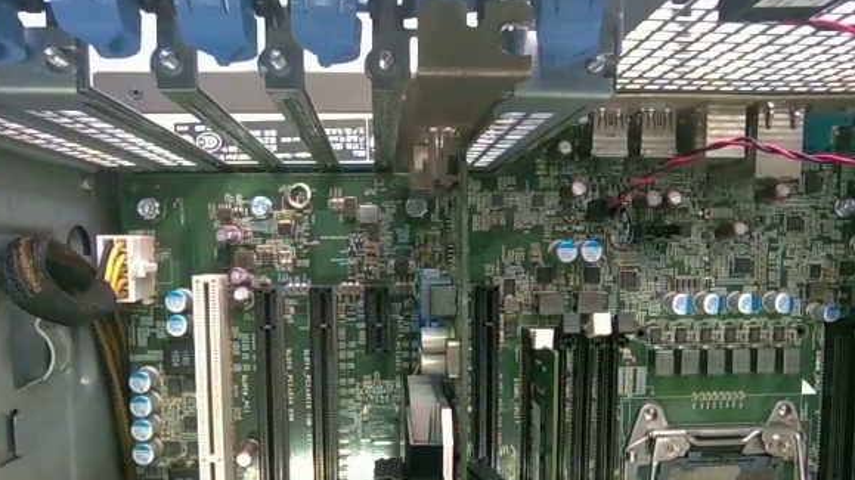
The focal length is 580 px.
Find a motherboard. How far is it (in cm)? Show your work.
Position in the image: (622, 353)
Endpoints: (131, 326), (823, 382)
Span in the image = √((823 − 131)² + (382 − 326)²) = 694 px
Real span ≈ 27.3 cm
Distance = focal length × real span ÷ span in the image = 580 × 27.3 ÷ 694 = 22.8 cm
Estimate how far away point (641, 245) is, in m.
0.225
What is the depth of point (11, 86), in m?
0.108
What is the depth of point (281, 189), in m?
0.218
